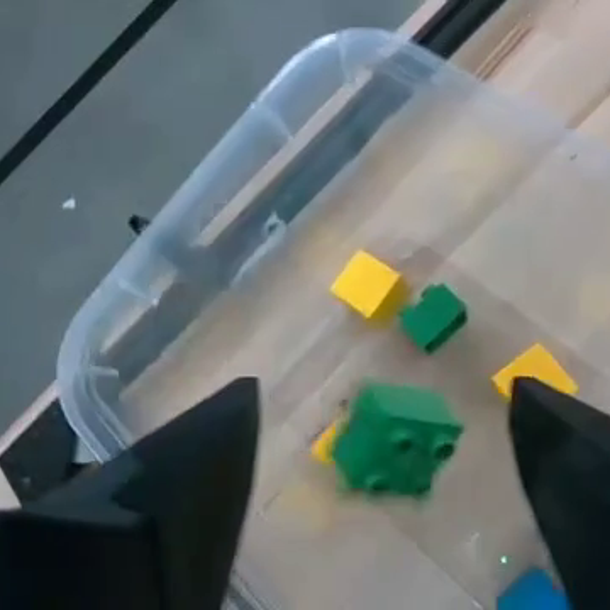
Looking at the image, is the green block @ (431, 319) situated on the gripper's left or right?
Right.

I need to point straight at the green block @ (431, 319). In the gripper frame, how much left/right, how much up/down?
1.6 inches to the right and 2.1 inches down.

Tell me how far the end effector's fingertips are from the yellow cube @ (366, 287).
About 7.8 inches.

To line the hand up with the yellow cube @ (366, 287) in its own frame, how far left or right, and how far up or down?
0.2 inches to the right and 1.5 inches down.

